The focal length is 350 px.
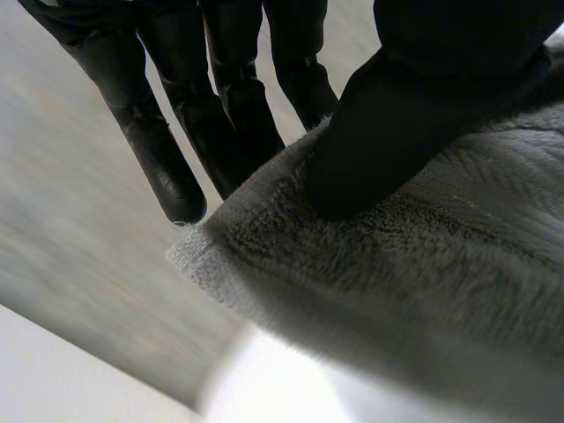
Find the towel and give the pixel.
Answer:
(423, 282)

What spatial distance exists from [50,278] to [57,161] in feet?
0.56

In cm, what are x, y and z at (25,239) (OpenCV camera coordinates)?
(-36.6, 3.5, 48.8)

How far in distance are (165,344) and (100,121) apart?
35.6 cm

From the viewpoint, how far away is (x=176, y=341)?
1.826 ft

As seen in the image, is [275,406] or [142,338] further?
[142,338]

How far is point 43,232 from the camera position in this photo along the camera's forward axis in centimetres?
49.3

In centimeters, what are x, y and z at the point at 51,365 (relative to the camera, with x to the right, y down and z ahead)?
(-29.9, 19.5, 44.3)

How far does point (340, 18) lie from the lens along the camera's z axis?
0.59 m

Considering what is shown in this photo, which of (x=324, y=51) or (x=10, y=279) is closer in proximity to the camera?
(x=10, y=279)

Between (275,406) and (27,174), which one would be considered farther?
(27,174)

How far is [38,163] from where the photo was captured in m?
0.48

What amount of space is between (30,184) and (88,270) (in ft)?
0.48

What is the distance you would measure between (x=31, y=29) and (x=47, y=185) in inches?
8.40

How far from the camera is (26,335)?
0.46 metres

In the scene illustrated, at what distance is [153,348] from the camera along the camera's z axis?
548 mm

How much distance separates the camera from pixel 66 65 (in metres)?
0.48

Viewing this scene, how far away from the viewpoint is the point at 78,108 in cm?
49.2
